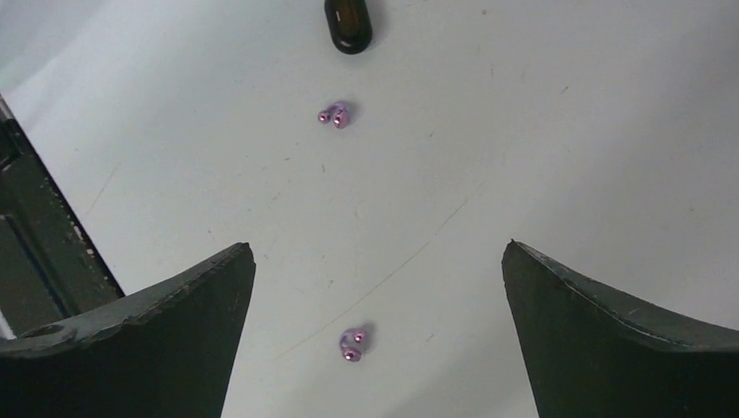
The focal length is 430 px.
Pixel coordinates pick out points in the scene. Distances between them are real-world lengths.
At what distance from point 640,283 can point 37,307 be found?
1.943 ft

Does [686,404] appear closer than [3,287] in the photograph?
Yes

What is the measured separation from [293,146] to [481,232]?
19.7cm

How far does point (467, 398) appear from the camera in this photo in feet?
1.28

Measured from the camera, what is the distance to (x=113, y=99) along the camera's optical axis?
0.45 m

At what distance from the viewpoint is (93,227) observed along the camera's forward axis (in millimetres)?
450

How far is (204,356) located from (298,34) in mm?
380

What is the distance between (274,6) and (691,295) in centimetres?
47.2

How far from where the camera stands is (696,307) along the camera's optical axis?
36.4cm

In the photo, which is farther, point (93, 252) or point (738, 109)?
point (93, 252)

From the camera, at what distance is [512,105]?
0.39 m

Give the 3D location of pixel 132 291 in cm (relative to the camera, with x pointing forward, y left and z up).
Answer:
(44.2, 24.2, -8.4)

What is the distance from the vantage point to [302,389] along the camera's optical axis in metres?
0.41

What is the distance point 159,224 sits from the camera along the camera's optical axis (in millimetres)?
440

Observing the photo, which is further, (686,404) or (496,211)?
(496,211)

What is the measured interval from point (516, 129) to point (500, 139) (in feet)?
0.06

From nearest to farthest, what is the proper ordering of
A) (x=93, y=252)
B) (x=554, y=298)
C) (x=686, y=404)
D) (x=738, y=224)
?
(x=686, y=404) → (x=554, y=298) → (x=738, y=224) → (x=93, y=252)

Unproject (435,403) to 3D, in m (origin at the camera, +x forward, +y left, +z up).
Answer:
(0.394, -0.061, -0.178)

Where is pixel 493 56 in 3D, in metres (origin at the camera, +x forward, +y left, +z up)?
(0.396, -0.116, 0.143)

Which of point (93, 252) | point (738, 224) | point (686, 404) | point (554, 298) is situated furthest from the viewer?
point (93, 252)

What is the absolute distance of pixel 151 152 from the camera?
1.455ft

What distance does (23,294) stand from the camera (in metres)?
0.46

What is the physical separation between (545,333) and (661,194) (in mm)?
338
